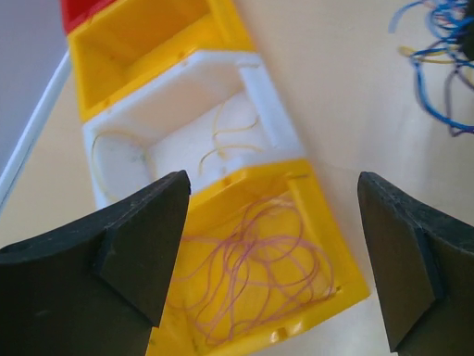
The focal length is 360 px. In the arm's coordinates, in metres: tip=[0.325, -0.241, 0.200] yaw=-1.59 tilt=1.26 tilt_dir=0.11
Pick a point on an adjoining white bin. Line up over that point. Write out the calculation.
Adjoining white bin: at (211, 119)
Spot straight below the gripper: (360, 225)
Gap right in the picture: about -0.150 m
Gap up in the picture: about 0.118 m
Picture right, in the arm's axes = (cos(yaw), sin(yaw)) = (cos(-1.59), sin(-1.59)) = (-0.019, -1.000)
Picture up, in the arm's axes = (-sin(yaw), cos(yaw)) = (1.000, -0.019)
Move = gap right * picture right + gap up * picture up = -0.150 * (-0.019, -1.000) + 0.118 * (1.000, -0.019) = (0.121, 0.148) m
New position = tip + move = (0.325, -0.241) + (0.121, 0.148) = (0.446, -0.093) m
Length of the move = sqrt(0.121^2 + 0.148^2) = 0.191 m
Lined up before the move (within 0.02 m)? 0.191 >= 0.02, so no
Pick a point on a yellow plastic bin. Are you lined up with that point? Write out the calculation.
Yellow plastic bin: at (221, 208)
Spot straight below the gripper: (360, 225)
Gap right in the picture: about -0.111 m
Gap up in the picture: about 0.016 m
Picture right, in the arm's axes = (cos(yaw), sin(yaw)) = (cos(-1.59), sin(-1.59)) = (-0.019, -1.000)
Picture up, in the arm's axes = (-sin(yaw), cos(yaw)) = (1.000, -0.019)
Move = gap right * picture right + gap up * picture up = -0.111 * (-0.019, -1.000) + 0.016 * (1.000, -0.019) = (0.018, 0.111) m
New position = tip + move = (0.325, -0.241) + (0.018, 0.111) = (0.343, -0.130) m
Length of the move = sqrt(0.018^2 + 0.111^2) = 0.112 m
Lined up (within 0.02 m)? 0.112 >= 0.02, so no
